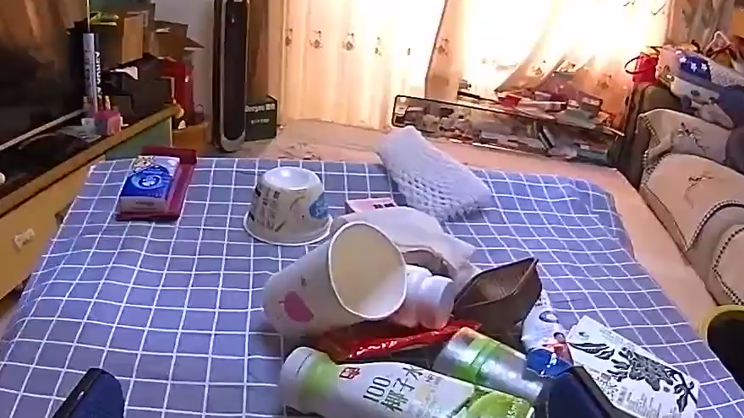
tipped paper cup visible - yes
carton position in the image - column 642, row 382
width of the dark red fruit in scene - not visible
